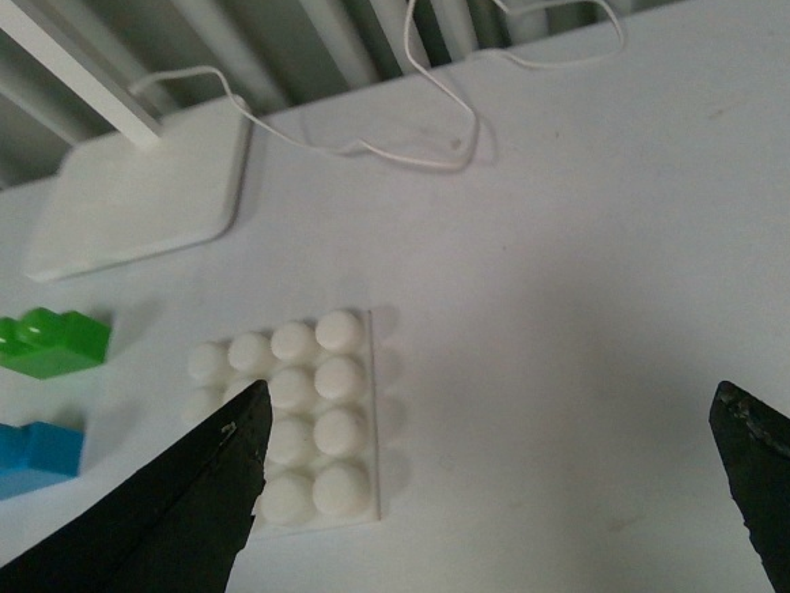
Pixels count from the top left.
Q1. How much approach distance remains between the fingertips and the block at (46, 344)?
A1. About 22.6 centimetres.

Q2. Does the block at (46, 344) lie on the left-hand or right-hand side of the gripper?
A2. Confirmed: left.

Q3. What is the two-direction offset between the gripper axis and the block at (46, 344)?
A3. You'd move 28.3 centimetres to the left and 16.4 centimetres down.

